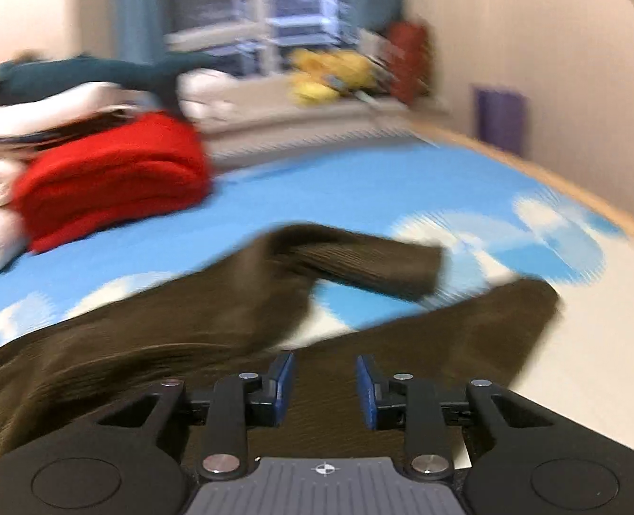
Seen from the camera, which is farther off, the point at [311, 148] or the point at [605, 287]? Reply in plain English. The point at [311, 148].
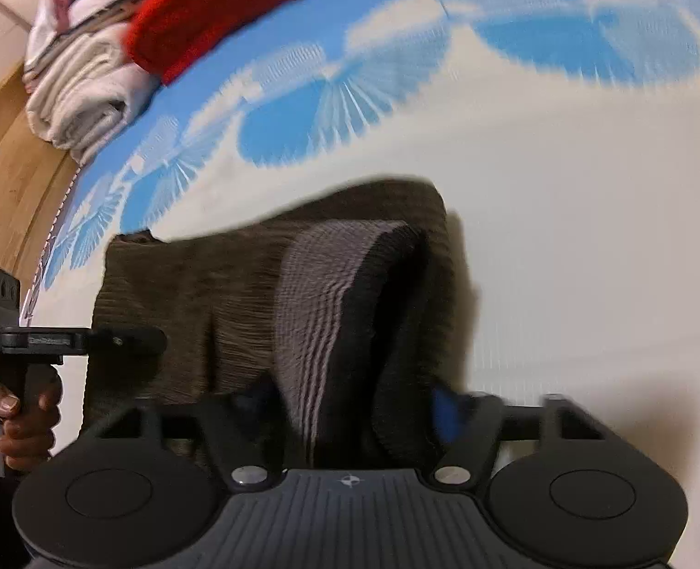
Seen from the camera, which is farther off, the point at [574, 422] or the point at [588, 364]? Reply in plain English. The point at [588, 364].
